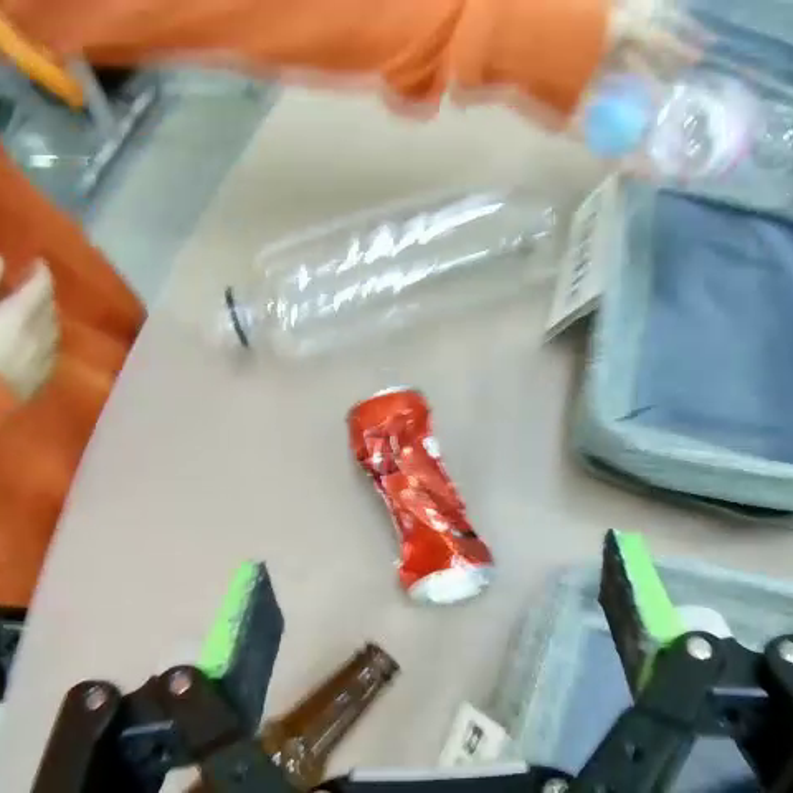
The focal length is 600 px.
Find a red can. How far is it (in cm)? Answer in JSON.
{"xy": [443, 560], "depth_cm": 31.9}
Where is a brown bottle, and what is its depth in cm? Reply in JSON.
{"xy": [301, 739], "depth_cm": 29.4}
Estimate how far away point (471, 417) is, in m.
0.397
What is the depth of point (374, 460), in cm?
34.7
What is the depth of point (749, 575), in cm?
26.5
